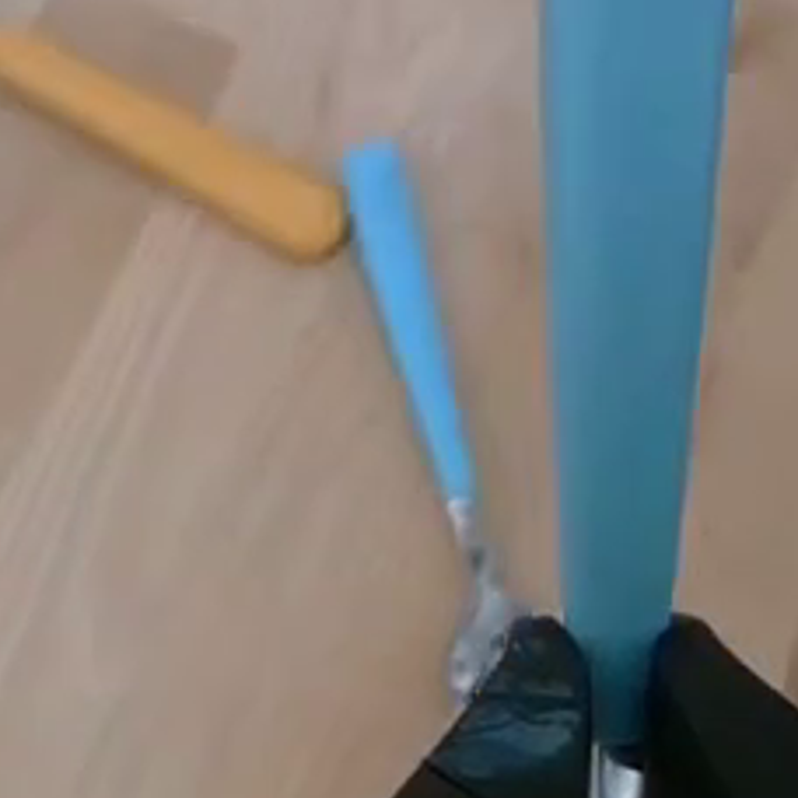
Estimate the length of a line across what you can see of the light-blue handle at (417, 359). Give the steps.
Real size ≈ 8.7 cm
Endpoints: (369, 143), (447, 495)
Apparent size = √((447 − 369)² + (495 − 143)²) = 361 px
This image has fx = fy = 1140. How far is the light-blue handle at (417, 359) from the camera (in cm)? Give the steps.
Distance from the camera = focal length × real size ÷ apparent size = 1140 × 8.7 ÷ 361 = 27.5 cm
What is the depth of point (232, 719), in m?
0.261
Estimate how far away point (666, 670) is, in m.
0.092
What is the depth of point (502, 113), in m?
0.288
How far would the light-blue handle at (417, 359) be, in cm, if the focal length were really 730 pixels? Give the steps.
Distance from the camera = focal length × real size ÷ apparent size = 730 × 8.7 ÷ 361 = 17.6 cm
